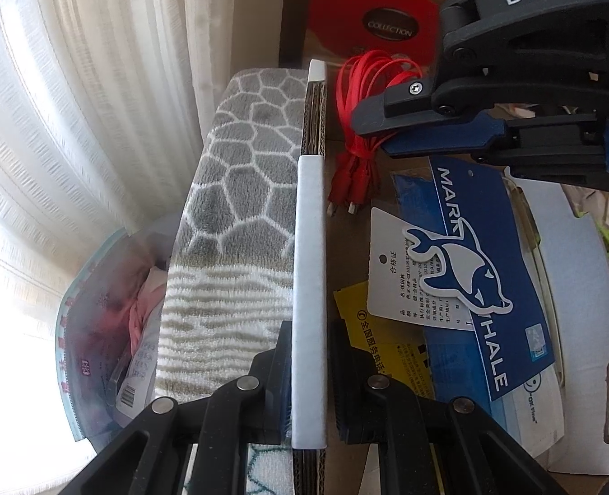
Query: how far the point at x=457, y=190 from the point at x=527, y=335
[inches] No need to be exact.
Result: Somewhere around 4 in.
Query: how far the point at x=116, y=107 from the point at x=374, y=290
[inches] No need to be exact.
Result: Somewhere around 12 in.
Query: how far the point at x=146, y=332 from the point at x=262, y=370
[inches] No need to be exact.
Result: Somewhere around 16 in.
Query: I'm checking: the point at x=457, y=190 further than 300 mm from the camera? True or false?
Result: false
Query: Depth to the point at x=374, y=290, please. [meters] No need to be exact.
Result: The depth is 0.11 m.
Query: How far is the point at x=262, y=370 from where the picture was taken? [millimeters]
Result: 83 mm from the camera.
